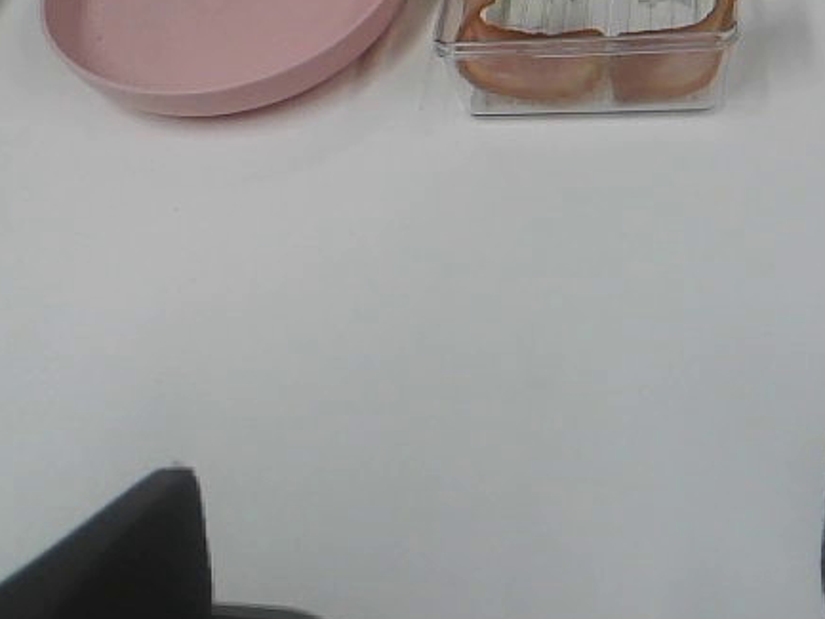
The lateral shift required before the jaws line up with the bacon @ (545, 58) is 0.026 meters to the right.
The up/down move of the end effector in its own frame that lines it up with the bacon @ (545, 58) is 0.012 meters up.
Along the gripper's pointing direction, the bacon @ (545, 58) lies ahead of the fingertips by 0.320 meters.
